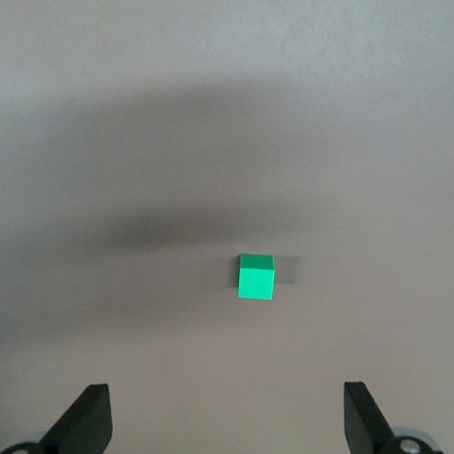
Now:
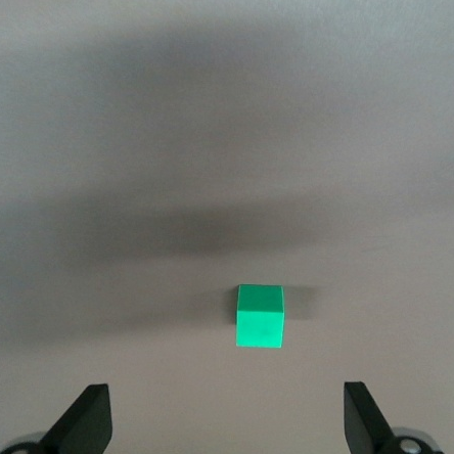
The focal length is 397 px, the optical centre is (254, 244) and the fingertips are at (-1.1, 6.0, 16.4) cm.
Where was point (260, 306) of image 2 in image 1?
[256, 265]
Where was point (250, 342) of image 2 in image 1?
[248, 293]
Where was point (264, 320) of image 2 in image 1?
[259, 276]
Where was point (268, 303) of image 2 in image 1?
[262, 265]
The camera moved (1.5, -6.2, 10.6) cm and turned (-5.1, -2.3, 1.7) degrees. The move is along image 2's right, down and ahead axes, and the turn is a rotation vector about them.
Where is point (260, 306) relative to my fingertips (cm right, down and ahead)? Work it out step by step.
Match in image 1: (256, 265)
Lens distortion: small
With the camera's turn undone = (256, 265) rotated by (5.1, 2.3, -1.7) degrees = (272, 229)
Parallax in y = 229 − 306 = -77 px
Pixels from centre = 229 − 244 = -15 px
Depth = (focal length × move down − pixels from centre × move ahead) / parallax = (397 × (-6.2) − (-15) × 10.6) / (-77) = (-2461.4 − (-159)) / (-77) = -2302.4 / (-77) = 29.9 cm
Right of the camera = (x − centre x) × depth / focal length = (260 − 254) × 29.9 / 397 = 0.5 cm
Down from the camera = (y − centre y) × depth / focal length = (306 − 244) × 29.9 / 397 = 4.7 cm
From the fingertips = (right, down, depth) − fingertips = (0.5, 4.7, 29.9) − (-1.1, 6.0, 16.4) = (1.6, -1.3, 13.5) cm
Would closing now pinch that exact spot? no
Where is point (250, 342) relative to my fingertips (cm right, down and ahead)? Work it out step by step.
Match in image 1: (248, 293)
Lens distortion: small
With the camera's turn undone = (248, 293) rotated by (5.1, 2.3, -1.7) degrees = (265, 257)
Parallax in y = 257 − 342 = -85 px
Pixels from centre = 257 − 244 = 13 px
Depth = (focal length × move down − pixels from centre × move ahead) / parallax = (397 × (-6.2) − 13 × 10.6) / (-85) = (-2461.4 − 137.8) / (-85) = -2599.2 / (-85) = 30.6 cm
Right of the camera = (x − centre x) × depth / focal length = (250 − 254) × 30.6 / 397 = -0.3 cm
Down from the camera = (y − centre y) × depth / focal length = (342 − 244) × 30.6 / 397 = 7.6 cm
From the fingertips = (right, down, depth) − fingertips = (-0.3, 7.6, 30.6) − (-1.1, 6.0, 16.4) = (0.8, 1.6, 14.2) cm
Would closing now pinch that exact spot? no
